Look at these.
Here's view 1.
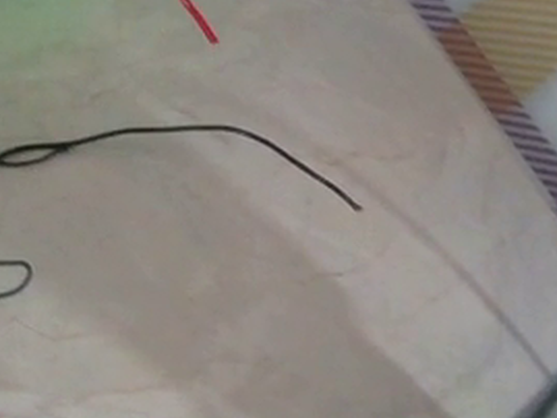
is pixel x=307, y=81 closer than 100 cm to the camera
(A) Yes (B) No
A

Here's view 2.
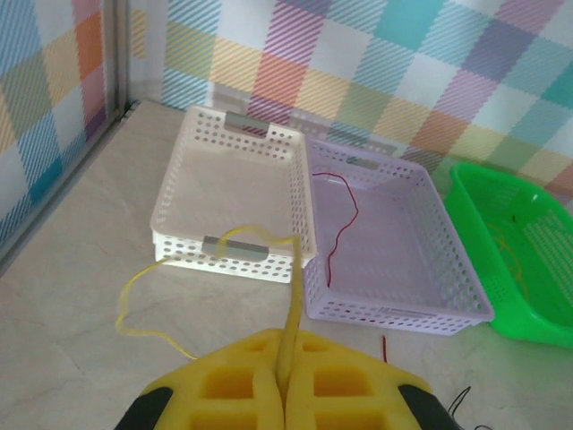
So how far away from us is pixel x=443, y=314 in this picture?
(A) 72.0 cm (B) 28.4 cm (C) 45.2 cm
C

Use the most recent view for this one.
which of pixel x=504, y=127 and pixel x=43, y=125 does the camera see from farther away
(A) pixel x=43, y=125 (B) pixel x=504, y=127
B

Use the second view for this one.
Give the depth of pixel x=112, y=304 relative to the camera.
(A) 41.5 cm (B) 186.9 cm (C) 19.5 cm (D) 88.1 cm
A

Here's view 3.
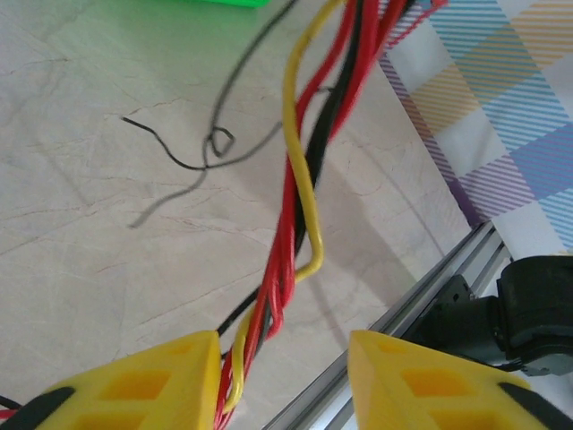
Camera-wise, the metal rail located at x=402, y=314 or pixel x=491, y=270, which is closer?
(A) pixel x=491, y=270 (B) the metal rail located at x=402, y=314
B

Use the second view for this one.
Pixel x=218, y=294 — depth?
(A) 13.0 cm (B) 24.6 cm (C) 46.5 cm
C

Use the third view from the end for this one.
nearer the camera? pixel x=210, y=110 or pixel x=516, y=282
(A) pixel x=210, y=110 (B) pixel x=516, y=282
A

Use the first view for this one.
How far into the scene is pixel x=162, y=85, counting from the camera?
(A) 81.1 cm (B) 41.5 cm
B

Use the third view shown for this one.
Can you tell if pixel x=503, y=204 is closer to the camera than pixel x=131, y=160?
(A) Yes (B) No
B

